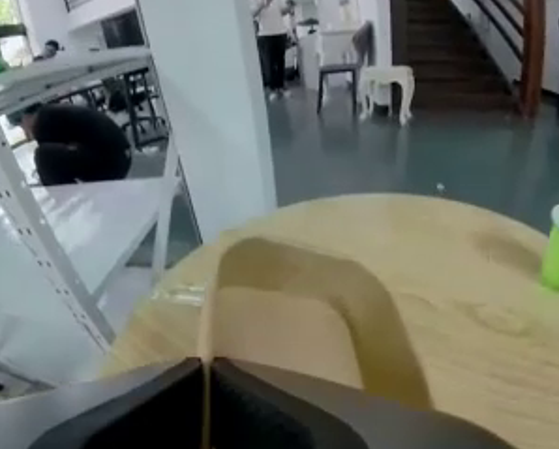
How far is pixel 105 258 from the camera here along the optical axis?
57.8 centimetres

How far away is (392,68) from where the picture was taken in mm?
2036

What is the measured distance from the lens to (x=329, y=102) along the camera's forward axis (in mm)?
2959

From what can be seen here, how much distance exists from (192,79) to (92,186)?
65.1 centimetres

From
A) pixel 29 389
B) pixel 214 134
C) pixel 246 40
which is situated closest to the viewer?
pixel 246 40

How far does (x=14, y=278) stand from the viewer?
1.717 feet

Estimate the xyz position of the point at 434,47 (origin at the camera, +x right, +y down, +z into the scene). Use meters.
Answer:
(1.661, -1.764, 2.575)

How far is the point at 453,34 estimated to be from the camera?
260.2 cm

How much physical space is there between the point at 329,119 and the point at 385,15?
974 mm

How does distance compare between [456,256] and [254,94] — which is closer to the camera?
[456,256]

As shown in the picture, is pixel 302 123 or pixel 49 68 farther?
pixel 302 123

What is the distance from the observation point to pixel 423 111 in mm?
2391

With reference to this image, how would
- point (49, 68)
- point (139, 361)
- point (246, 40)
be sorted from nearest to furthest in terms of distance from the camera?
point (139, 361), point (49, 68), point (246, 40)

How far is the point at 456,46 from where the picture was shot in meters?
2.563

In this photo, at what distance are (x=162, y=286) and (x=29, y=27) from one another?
624.4 cm

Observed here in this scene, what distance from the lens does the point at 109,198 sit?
831 millimetres

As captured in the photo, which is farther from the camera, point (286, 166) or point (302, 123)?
point (302, 123)

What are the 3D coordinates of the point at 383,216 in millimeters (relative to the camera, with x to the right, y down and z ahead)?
(161, -11, 439)

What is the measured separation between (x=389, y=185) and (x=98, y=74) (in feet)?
4.586

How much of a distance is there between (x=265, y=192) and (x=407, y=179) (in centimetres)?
104.1

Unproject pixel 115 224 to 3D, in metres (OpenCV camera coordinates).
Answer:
(-0.450, 0.001, 0.696)

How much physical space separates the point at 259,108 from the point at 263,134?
0.069m

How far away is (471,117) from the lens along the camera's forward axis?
86.35 inches
